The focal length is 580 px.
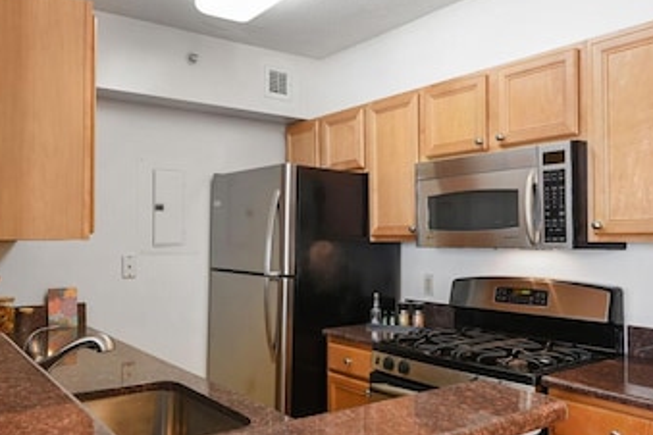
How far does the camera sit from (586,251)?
2.64 meters

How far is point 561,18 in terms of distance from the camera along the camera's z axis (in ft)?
8.60

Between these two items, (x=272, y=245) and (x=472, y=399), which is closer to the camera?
(x=472, y=399)

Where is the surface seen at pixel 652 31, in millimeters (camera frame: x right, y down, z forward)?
(1105, -640, 2207)

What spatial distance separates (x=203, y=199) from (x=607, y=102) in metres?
2.12

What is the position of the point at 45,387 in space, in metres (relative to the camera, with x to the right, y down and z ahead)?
(-0.53, 0.32, 1.03)

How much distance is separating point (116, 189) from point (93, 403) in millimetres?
1811

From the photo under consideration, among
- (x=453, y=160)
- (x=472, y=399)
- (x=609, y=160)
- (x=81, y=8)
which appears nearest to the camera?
(x=472, y=399)

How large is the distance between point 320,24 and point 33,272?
1996 mm

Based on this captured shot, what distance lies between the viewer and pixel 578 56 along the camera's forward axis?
7.92ft

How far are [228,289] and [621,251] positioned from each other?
1911mm

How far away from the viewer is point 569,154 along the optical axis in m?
2.37

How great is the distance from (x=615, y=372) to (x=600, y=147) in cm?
82

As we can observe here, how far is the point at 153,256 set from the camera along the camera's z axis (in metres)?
3.25

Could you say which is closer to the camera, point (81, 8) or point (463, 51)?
point (81, 8)

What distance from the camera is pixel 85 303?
9.85 feet

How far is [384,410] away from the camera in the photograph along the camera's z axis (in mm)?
1011

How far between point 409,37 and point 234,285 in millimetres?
1638

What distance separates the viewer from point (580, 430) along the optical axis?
2027 millimetres

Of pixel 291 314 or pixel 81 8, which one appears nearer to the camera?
pixel 81 8

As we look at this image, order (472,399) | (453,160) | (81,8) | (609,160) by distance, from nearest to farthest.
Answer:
(472,399)
(81,8)
(609,160)
(453,160)

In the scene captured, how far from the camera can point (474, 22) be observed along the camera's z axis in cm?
291

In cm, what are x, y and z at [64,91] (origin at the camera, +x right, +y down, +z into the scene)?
(-82, -40, 175)
